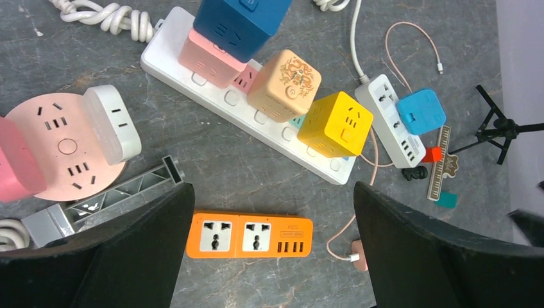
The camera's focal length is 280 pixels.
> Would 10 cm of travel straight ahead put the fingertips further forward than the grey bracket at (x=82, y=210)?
Yep.
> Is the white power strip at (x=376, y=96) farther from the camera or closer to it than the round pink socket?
Farther.
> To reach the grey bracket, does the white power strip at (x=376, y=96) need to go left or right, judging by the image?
Left.
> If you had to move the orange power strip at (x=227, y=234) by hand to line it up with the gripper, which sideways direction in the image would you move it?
Right.
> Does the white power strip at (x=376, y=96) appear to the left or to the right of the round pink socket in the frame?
Right.
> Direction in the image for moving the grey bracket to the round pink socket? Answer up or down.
Up.
